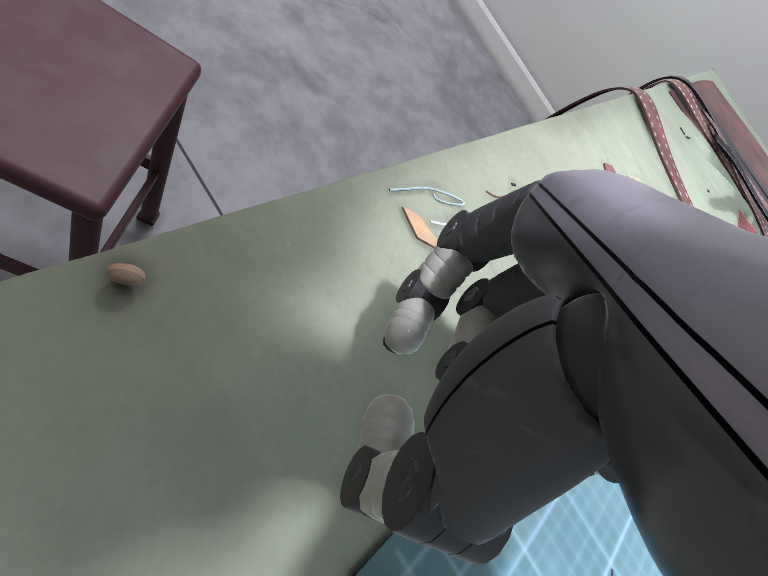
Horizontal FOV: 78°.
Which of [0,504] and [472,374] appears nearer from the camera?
[472,374]

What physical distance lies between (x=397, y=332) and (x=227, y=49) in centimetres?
132.8

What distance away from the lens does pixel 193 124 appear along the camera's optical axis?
1101 millimetres

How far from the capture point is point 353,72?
4.958 feet

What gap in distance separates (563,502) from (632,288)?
24.3 cm

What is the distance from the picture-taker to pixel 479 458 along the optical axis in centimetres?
8.0

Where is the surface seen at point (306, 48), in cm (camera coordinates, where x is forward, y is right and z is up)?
(142.9, -23.2, 71.5)

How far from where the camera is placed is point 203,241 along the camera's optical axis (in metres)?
0.212

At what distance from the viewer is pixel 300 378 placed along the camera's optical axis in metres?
0.211

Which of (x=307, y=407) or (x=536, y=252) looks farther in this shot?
(x=307, y=407)

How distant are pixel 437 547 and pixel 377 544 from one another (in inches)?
4.79

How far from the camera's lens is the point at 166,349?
185 mm

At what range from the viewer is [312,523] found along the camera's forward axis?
18.9 cm

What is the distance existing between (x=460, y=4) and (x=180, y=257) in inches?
90.25

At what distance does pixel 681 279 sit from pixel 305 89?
143.6 centimetres

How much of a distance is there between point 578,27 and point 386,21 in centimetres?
74.7

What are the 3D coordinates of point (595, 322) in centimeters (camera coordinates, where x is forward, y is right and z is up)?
(7.2, 3.2, -0.5)

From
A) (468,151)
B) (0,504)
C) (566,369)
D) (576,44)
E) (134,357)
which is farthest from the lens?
(576,44)

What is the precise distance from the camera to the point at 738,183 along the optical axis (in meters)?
0.744

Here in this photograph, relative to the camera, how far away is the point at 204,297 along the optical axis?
20.2 cm

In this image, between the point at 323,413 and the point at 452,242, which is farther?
the point at 323,413

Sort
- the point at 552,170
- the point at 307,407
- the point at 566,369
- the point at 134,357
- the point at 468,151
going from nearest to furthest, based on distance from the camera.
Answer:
the point at 566,369 → the point at 134,357 → the point at 307,407 → the point at 468,151 → the point at 552,170

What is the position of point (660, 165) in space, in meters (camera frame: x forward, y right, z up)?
(0.589, 0.340, 0.151)
